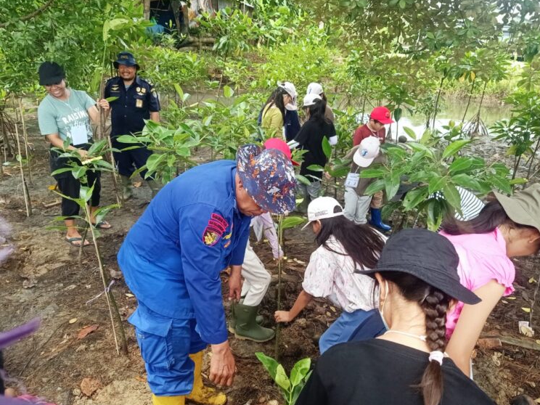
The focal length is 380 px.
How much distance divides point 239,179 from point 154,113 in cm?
304

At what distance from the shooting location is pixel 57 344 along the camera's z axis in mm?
2577

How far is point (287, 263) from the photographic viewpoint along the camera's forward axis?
12.0ft

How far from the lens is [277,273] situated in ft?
11.3

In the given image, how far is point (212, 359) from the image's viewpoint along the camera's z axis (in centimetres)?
163

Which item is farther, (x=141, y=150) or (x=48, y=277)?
(x=141, y=150)

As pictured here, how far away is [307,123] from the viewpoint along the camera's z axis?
4341 millimetres

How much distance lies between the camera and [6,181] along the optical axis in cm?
517

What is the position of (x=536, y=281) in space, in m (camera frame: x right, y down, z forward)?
(2.51, 0.75, 3.53)

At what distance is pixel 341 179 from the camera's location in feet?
19.0

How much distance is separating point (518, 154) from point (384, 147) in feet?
9.74

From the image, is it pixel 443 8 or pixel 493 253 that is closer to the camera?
pixel 493 253

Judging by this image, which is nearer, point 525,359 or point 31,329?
point 31,329

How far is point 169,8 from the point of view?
14500 mm

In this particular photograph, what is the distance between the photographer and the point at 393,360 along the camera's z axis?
0.89 meters

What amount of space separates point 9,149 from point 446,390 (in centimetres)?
695

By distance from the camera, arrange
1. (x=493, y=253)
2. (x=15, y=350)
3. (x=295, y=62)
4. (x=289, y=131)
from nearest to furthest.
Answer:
1. (x=493, y=253)
2. (x=15, y=350)
3. (x=289, y=131)
4. (x=295, y=62)

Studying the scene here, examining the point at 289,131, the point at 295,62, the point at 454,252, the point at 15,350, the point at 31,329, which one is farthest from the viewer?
the point at 295,62

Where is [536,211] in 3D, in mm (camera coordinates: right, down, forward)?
(1060, 36, 1492)

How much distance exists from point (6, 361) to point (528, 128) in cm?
534

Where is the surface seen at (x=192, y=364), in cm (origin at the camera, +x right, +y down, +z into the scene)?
(-37, 79, 187)

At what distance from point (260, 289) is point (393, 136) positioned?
27.3 ft

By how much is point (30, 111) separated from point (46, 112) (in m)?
2.34
